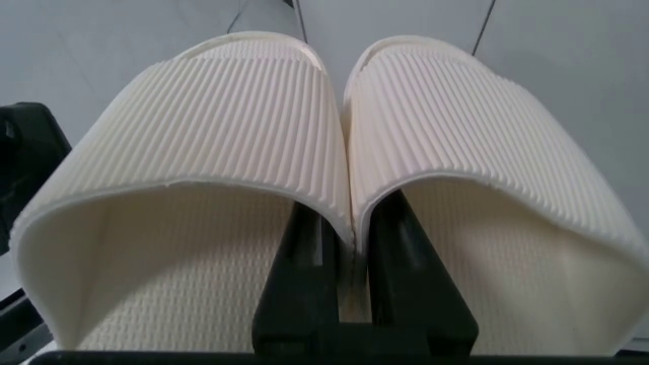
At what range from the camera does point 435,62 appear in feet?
0.47

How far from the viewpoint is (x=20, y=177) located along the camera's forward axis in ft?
1.26

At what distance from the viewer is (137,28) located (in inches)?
48.71

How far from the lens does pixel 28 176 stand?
0.39m

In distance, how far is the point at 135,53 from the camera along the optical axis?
3.926 ft
